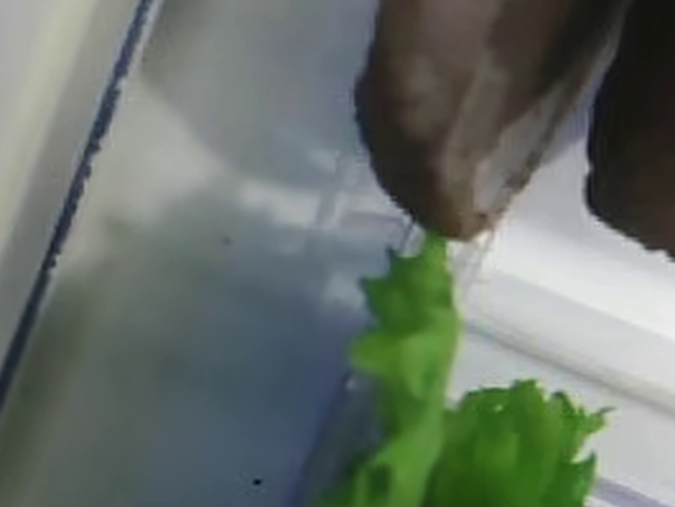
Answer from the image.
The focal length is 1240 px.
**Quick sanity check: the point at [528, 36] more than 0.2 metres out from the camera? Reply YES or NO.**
NO

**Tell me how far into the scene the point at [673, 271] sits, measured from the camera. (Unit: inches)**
It's about 8.5 inches away.

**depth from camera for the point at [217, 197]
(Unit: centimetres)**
Depth: 22.3 centimetres.

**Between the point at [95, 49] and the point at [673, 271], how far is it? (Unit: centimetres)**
10.7 centimetres

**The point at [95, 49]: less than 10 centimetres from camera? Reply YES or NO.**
NO

